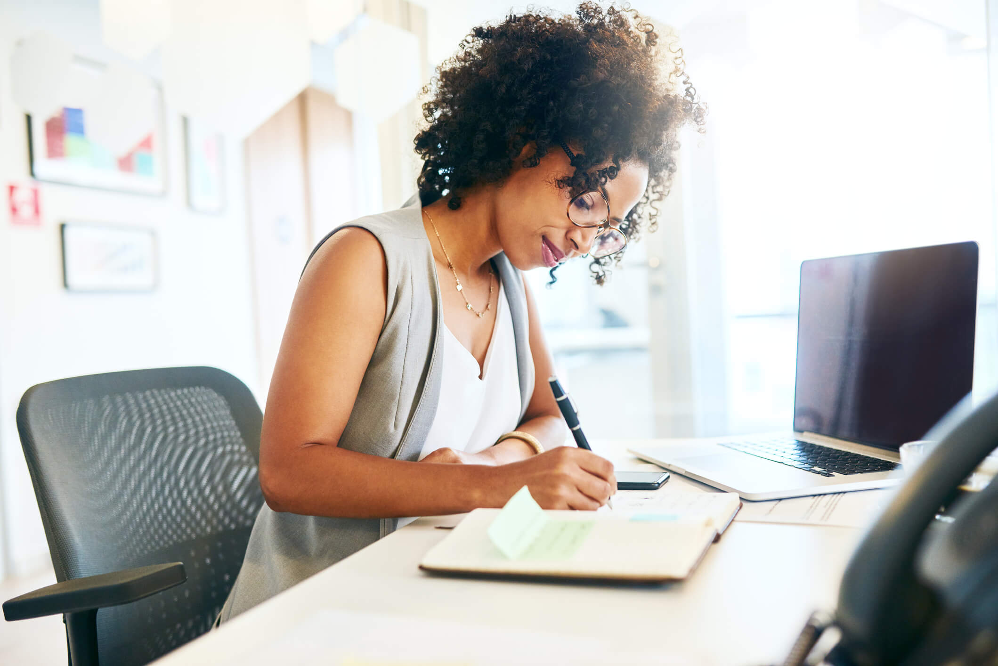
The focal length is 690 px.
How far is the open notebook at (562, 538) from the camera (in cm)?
60.5
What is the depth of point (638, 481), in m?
0.94
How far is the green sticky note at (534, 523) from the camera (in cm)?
62.3
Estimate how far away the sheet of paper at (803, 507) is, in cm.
76.4
